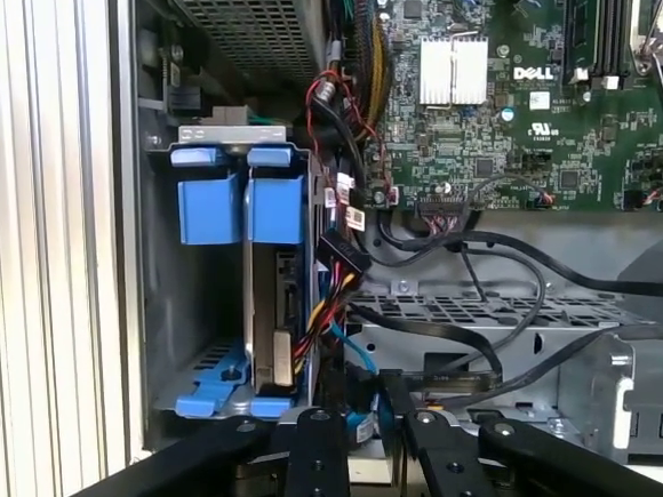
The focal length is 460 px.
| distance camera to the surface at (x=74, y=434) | 35.8 cm |
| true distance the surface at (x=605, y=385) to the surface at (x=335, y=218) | 15.2 cm |
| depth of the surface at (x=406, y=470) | 10.4 cm |
